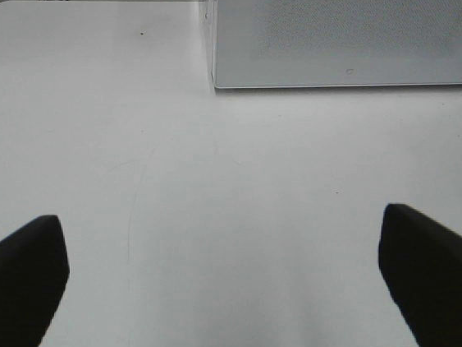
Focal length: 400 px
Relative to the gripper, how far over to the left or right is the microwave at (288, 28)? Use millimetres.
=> Roughly 82mm right.
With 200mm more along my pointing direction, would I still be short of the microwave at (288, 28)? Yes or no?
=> Yes.
